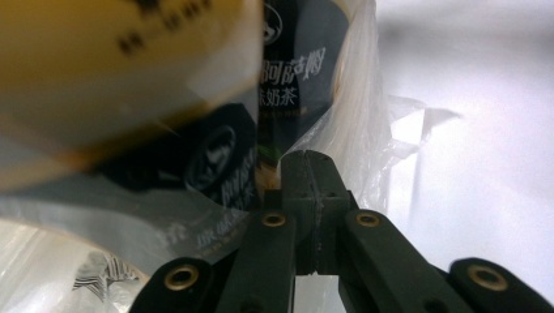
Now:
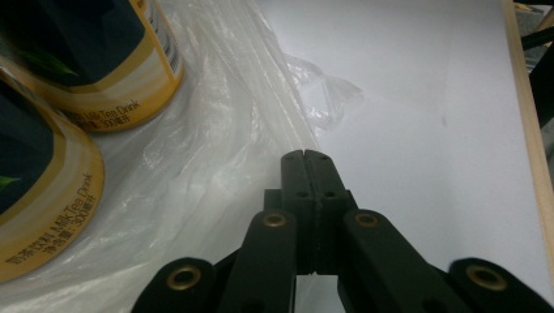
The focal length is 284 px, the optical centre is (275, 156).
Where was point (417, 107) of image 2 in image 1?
[551, 206]
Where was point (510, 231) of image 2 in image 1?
out of view
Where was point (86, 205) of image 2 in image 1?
hidden
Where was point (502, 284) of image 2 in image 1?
on the gripper
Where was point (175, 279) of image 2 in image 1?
on the gripper
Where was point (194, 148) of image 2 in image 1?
hidden
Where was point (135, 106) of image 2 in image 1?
hidden
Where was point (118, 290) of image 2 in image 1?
out of view
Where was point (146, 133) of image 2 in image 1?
hidden
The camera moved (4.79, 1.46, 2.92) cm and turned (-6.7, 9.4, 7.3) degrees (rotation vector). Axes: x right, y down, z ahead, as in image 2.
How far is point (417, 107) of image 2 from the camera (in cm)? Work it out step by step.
Match in image 1: (551, 206)
Lens distortion: small
With the camera's turn undone = (551, 206) rotated by (6.7, -9.4, -7.3) degrees = (472, 140)
Disparity in x = 472 − 417 = 55 px
Pixels from centre = 472 − 275 = 197 px
Depth = (focal length × move right − pixels from centre × move ahead) ÷ disparity = (284 × 4.79 − 197 × 2.92) ÷ 55 = (1360.36 − 575.24) ÷ 55 = 785.12 ÷ 55 = 14.3 cm
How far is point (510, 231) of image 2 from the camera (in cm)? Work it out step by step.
Match in image 1: out of view, so can't triangulate
Estimated depth ≈ 10.9 cm
